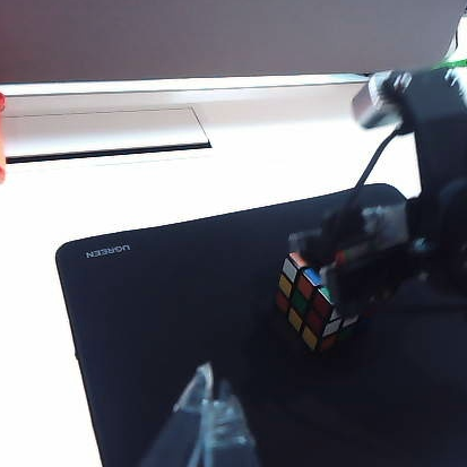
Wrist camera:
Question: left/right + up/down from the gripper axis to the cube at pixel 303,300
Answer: 4 centimetres right and 17 centimetres down.

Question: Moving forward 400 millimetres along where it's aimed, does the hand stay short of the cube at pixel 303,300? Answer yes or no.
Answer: No.

